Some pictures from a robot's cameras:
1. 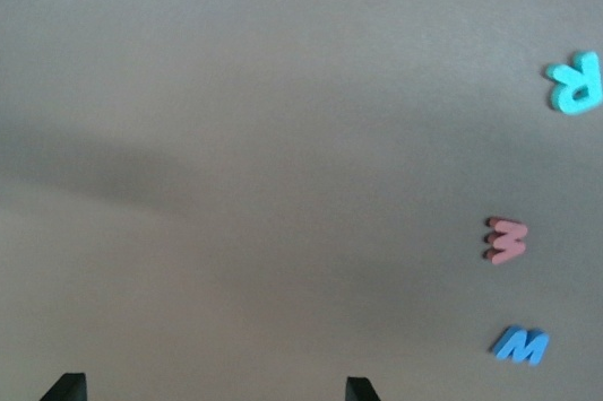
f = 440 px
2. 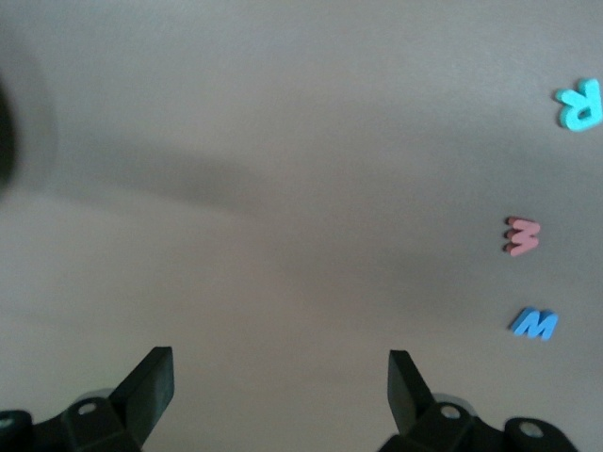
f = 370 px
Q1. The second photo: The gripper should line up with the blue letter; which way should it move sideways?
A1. right

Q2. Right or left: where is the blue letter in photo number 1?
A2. right

